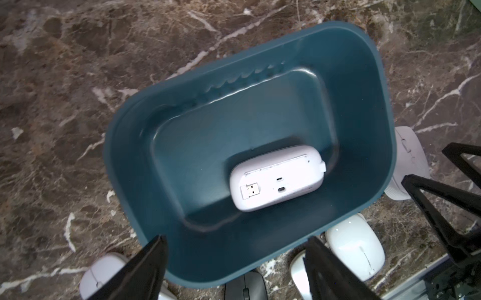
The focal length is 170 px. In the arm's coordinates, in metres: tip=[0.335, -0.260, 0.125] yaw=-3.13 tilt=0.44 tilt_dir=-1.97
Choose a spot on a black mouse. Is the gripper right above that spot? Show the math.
Black mouse: at (246, 288)
Where the gripper would land: (218, 187)
Error right in the image ≈ 0.033 m
Error up in the image ≈ -0.117 m
Image right, in the arm's axes = (cos(yaw), sin(yaw)) = (cos(-3.13), sin(-3.13)) = (-1.000, -0.012)
Image up, in the arm's axes = (-sin(yaw), cos(yaw)) = (0.012, -1.000)
Move = error right × image right + error up × image up = 0.033 × (-1.000, -0.012) + (-0.117) × (0.012, -1.000) = (-0.034, 0.117) m
Target = tip + move = (0.335, -0.260) + (-0.034, 0.117) = (0.301, -0.143) m
Length of the move = √((-0.034)² + 0.117²) = 0.122 m
Lined up (within 0.02 m)? 0.122 ≥ 0.02, so no
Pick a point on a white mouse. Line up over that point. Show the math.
White mouse: at (353, 241)
Where the gripper would land: (218, 187)
Error right in the image ≈ 0.175 m
Error up in the image ≈ -0.072 m
Image right, in the arm's axes = (cos(yaw), sin(yaw)) = (cos(-3.13), sin(-3.13)) = (-1.000, -0.012)
Image up, in the arm's axes = (-sin(yaw), cos(yaw)) = (0.012, -1.000)
Move = error right × image right + error up × image up = 0.175 × (-1.000, -0.012) + (-0.072) × (0.012, -1.000) = (-0.176, 0.070) m
Target = tip + move = (0.335, -0.260) + (-0.176, 0.070) = (0.159, -0.190) m
Length of the move = √((-0.176)² + 0.070²) = 0.189 m
Lined up before moving (within 0.02 m)? 0.189 ≥ 0.02, so no
